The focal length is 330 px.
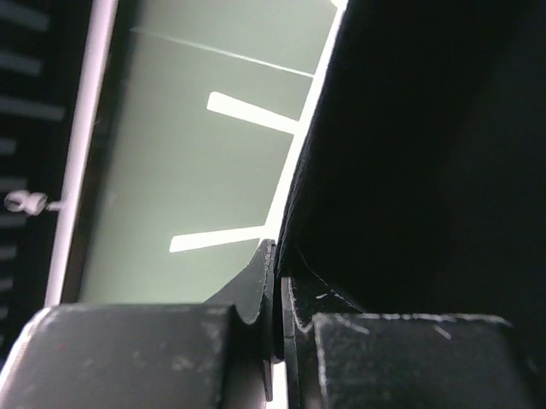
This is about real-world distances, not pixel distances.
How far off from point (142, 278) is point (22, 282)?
1.778ft

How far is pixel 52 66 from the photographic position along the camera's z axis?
1125 mm

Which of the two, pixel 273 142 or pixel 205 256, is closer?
pixel 273 142

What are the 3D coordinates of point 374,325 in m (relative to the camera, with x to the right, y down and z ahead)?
(0.010, 0.012, 0.033)

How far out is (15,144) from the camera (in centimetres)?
114.2

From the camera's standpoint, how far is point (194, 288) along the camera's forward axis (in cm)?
118.5

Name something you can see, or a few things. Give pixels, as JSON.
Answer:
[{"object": "black t-shirt", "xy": [426, 170]}]

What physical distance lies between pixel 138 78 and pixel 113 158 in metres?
0.305

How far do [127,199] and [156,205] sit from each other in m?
0.131

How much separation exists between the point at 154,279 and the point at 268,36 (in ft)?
3.026

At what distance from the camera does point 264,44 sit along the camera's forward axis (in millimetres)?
952

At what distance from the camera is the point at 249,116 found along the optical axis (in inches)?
39.62

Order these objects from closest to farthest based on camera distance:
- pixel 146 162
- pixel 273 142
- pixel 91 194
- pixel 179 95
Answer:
pixel 273 142, pixel 179 95, pixel 146 162, pixel 91 194

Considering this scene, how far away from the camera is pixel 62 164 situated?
1.272m

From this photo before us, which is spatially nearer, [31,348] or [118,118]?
[31,348]

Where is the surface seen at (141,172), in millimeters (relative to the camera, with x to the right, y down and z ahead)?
(-486, -116, 1185)

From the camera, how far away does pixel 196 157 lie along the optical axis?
109.6 cm

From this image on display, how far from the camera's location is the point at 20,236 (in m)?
1.273
